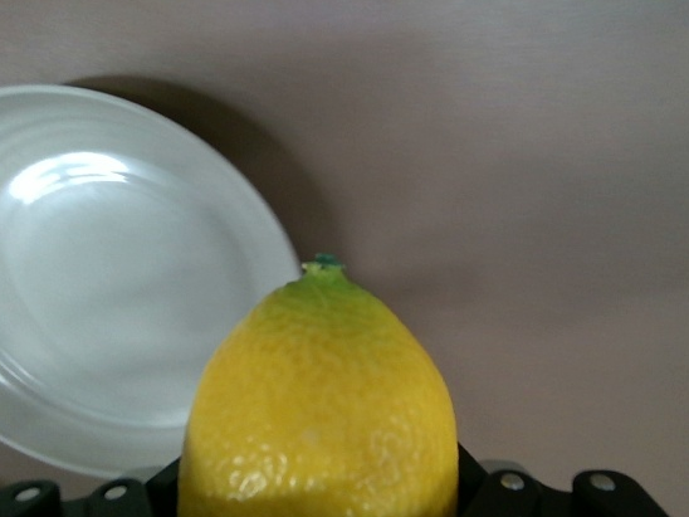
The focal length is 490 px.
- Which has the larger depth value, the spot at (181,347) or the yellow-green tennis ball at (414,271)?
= no yellow-green tennis ball in view
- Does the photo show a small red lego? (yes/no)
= no
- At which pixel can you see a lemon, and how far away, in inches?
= (321,425), 3.9 inches
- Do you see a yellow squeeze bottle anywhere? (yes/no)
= no
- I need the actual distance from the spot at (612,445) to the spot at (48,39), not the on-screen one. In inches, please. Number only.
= 13.0
